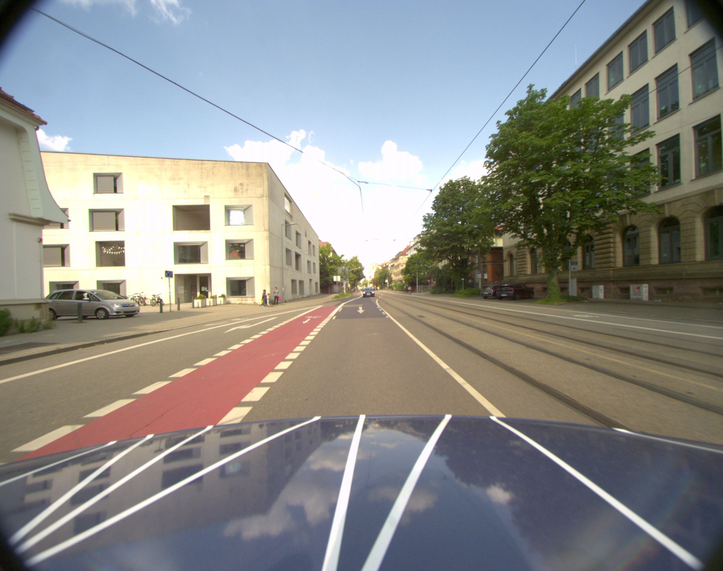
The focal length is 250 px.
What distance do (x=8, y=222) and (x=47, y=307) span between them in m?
3.22

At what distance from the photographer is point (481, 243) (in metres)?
30.3

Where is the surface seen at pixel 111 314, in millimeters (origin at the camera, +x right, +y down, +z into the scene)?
(-12862, 1314, 12987)

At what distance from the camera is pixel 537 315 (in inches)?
506

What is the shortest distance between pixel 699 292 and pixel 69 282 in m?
48.2

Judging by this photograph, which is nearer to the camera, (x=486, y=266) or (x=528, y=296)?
(x=528, y=296)

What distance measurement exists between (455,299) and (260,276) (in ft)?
66.9

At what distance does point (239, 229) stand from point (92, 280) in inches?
578

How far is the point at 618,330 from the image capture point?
8.44 metres

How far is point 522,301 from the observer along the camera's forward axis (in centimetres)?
2239

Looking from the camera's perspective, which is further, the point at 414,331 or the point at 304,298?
the point at 304,298

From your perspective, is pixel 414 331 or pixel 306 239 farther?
pixel 306 239

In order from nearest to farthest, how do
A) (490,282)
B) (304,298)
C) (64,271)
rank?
(64,271), (304,298), (490,282)

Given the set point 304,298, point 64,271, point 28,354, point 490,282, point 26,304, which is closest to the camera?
point 28,354

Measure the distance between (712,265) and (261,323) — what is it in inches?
968

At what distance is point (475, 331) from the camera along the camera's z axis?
349 inches

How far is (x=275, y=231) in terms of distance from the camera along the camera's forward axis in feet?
84.9

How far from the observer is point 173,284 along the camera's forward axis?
24045 mm

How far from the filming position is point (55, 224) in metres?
9.99

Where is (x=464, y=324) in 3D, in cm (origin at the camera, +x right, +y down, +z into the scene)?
(413, 147, 1033)

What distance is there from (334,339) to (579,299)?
65.7 feet

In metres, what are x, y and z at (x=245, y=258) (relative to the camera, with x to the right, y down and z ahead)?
(-13.24, -3.32, 28.50)

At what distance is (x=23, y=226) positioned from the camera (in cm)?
933
